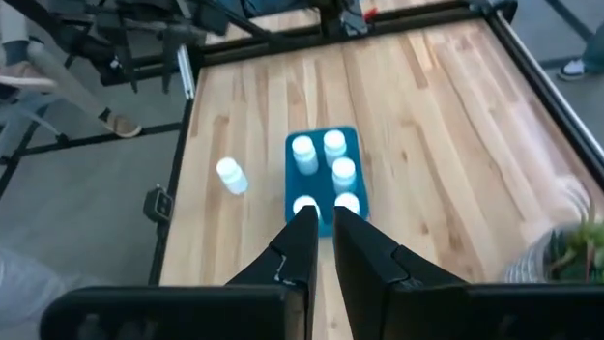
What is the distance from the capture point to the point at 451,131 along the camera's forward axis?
1.946 ft

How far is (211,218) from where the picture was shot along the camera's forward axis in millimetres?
574

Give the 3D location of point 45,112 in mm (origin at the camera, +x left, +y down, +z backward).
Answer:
(1807, -406, -2183)

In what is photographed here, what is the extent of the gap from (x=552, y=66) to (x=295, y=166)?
1959mm

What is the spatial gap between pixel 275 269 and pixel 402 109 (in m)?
0.632

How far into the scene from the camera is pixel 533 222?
1.569 feet

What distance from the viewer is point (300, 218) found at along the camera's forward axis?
92 mm

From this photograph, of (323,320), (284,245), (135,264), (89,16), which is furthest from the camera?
(135,264)

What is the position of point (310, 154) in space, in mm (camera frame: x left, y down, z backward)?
(-15, -28, -544)

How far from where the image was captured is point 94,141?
1948mm

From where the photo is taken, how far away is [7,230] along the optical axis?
65.89 inches

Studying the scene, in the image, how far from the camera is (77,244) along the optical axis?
5.085 feet

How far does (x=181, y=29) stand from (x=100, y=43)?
1.741ft

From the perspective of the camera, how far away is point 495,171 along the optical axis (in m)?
0.535

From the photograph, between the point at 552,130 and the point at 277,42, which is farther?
the point at 277,42

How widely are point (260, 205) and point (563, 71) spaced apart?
200.9 centimetres

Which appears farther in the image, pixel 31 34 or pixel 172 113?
pixel 172 113

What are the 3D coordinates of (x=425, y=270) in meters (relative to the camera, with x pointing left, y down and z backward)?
(-0.025, 0.020, -0.064)

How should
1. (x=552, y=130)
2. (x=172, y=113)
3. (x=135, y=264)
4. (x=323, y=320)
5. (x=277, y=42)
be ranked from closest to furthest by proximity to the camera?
(x=323, y=320) < (x=552, y=130) < (x=277, y=42) < (x=135, y=264) < (x=172, y=113)

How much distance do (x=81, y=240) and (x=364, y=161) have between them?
1.607 metres

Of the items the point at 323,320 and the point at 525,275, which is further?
the point at 323,320

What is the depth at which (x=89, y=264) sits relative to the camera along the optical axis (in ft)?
4.858

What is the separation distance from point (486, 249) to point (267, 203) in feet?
1.183
